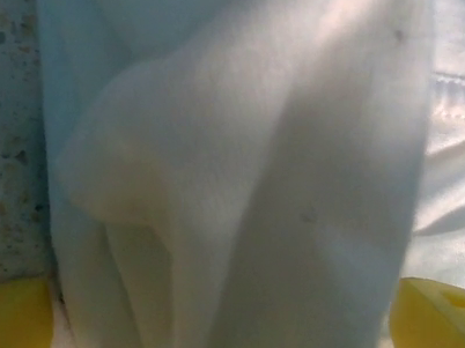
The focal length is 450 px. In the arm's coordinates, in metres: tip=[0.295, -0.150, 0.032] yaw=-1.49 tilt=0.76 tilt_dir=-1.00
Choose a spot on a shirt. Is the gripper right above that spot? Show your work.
Shirt: pixel (237, 147)
Where the gripper would land: (220, 300)
Offset right in the picture ≈ -0.007 m (as if seen from straight overhead; perspective puts the point's pixel right of the landing spot)
Offset up in the picture ≈ 0.035 m
Picture right, in the arm's axes = (cos(yaw), sin(yaw)) = (cos(-1.49), sin(-1.49)) = (0.081, -0.997)
Picture up, in the arm's axes = (-sin(yaw), cos(yaw)) = (0.997, 0.081)
Move = offset right × picture right + offset up × picture up = -0.007 × (0.081, -0.997) + 0.035 × (0.997, 0.081) = (0.034, 0.010) m
New position = tip + move = (0.295, -0.150) + (0.034, 0.010) = (0.329, -0.140) m
Length of the move = √(0.034² + 0.010²) = 0.035 m
Lined up (within 0.02 m)? 0.035 ≥ 0.02, so no
